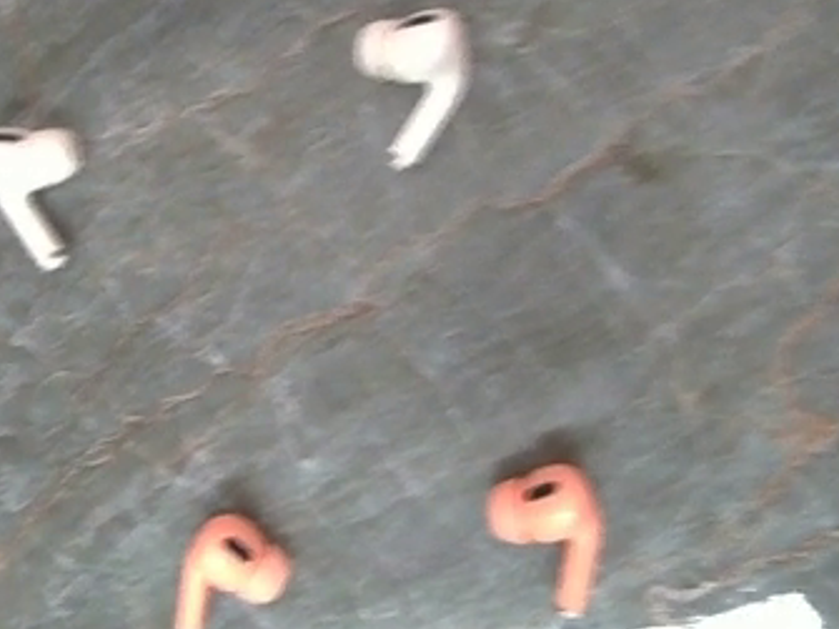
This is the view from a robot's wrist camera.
Q: If a scanner moves across this frame left to right, which of the white earbud @ 21,164 or the small salmon-pink stemmed earbud @ 542,507 gets scanned earlier?
A: The white earbud.
Q: Scanning the image from right to left, is the small salmon-pink stemmed earbud @ 542,507 passed before the white earbud @ 21,164?
A: Yes.
